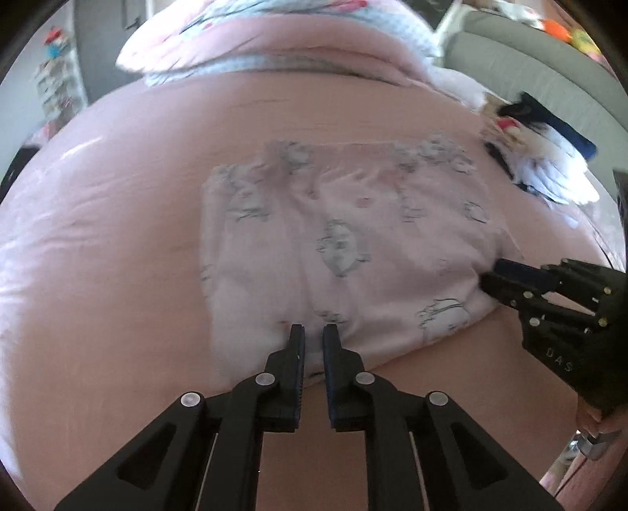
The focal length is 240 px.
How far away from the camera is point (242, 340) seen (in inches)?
4.67

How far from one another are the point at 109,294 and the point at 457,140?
0.542 m

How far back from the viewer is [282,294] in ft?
0.433

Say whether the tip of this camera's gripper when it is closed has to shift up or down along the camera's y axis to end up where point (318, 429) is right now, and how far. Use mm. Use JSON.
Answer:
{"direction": "down", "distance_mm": 55}

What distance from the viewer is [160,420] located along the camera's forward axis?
0.174 ft

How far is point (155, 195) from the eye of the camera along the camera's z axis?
0.208 m

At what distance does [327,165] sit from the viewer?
196 mm

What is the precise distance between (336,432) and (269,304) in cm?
8.3

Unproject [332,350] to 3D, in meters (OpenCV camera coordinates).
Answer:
(0.009, 0.035, 0.099)

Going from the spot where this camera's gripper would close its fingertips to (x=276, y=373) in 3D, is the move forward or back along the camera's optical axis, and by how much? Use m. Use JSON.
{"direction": "back", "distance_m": 0.046}

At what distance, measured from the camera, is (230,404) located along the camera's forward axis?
0.212 ft

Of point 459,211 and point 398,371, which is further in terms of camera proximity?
point 459,211

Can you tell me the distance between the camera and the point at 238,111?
0.327 meters

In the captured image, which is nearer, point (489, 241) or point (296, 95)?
point (489, 241)

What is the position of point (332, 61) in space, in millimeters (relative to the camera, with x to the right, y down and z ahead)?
(58, -563, 484)

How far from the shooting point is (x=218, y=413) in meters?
0.063

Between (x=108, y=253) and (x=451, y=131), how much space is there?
1.865ft

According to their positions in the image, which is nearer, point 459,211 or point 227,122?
point 459,211

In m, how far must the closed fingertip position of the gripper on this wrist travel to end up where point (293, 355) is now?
0.037

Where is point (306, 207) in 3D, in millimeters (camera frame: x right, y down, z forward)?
(-3, -42, 165)

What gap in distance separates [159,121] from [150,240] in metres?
0.319

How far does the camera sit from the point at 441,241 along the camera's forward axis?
0.520 feet

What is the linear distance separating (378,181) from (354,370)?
15.8cm

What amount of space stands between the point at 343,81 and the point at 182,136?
43.1cm

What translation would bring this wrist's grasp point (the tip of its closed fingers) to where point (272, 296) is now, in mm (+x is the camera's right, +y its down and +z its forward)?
(-21, -19, 1)

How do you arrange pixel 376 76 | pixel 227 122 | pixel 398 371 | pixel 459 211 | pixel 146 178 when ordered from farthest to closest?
pixel 376 76 → pixel 227 122 → pixel 146 178 → pixel 459 211 → pixel 398 371

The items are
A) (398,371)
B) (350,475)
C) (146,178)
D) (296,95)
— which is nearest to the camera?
(350,475)
